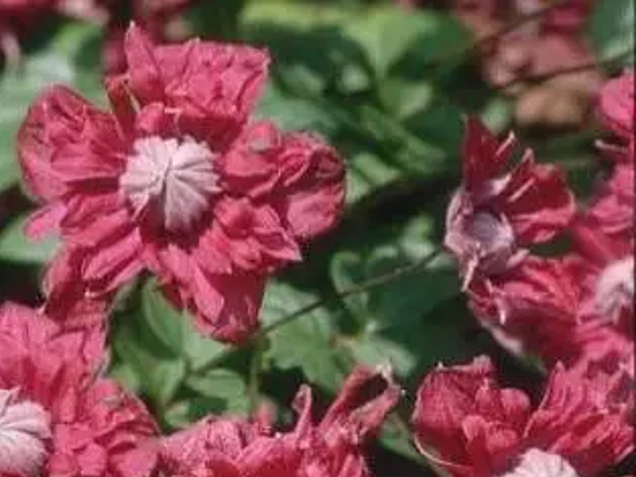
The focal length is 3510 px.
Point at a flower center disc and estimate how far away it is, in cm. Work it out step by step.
Pixel: (171, 179)
Edge pixels: (129, 157), (208, 201)
Span in the image = √((208 - 129)² + (201 - 157)²) = 90 px
Real span ≈ 1.5 cm
Distance from the camera = focal length × real span / span in the image = 3510 × 1.5 / 90 = 58.5 cm
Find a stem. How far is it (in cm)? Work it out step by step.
Pixel: (318, 305)
Edge pixels: (187, 372), (441, 248)
Span in the image = √((441 - 187)² + (372 - 248)²) = 283 px
Real span ≈ 5.2 cm
Distance from the camera = focal length × real span / span in the image = 3510 × 5.2 / 283 = 64.5 cm
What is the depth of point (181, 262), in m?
0.594
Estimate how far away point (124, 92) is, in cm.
59.4
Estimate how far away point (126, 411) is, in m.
0.584
